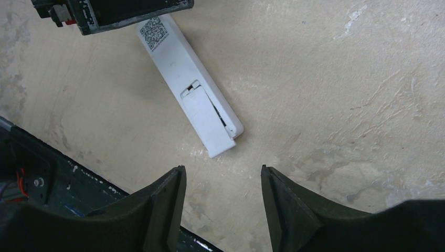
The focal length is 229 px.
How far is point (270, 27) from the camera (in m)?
0.195
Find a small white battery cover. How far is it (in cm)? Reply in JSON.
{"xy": [205, 118], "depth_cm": 20.2}
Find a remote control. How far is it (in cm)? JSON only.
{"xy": [180, 63], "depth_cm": 21.0}
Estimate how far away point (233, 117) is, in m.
0.197
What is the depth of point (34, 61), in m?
0.341
